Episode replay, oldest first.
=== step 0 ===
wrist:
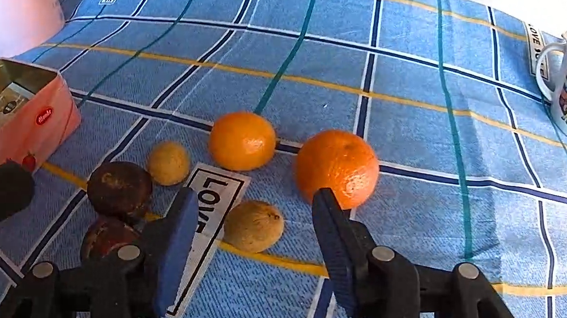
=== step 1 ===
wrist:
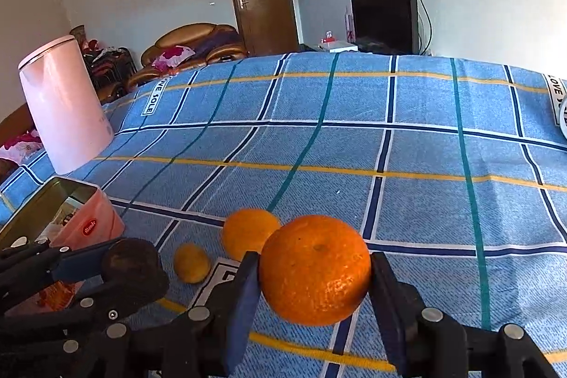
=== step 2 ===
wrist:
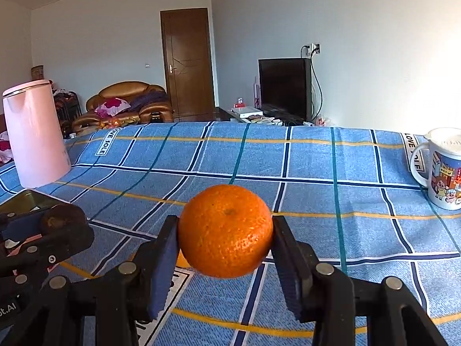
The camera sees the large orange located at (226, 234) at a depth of 3.8 in.
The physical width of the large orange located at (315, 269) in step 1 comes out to 1.6 in.
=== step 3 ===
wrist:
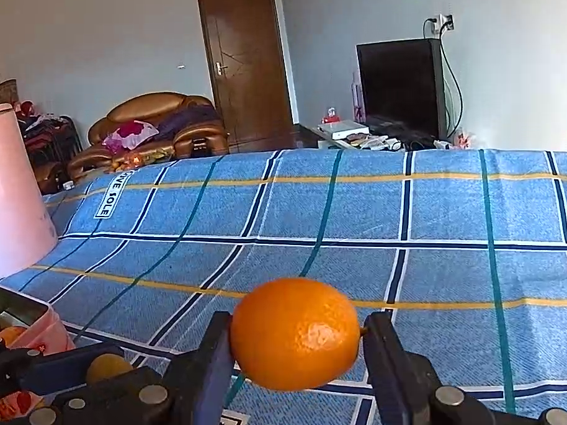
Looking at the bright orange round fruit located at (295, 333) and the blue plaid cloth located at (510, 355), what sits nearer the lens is the bright orange round fruit.
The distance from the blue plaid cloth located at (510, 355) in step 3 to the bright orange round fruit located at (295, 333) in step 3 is 6.4 in.
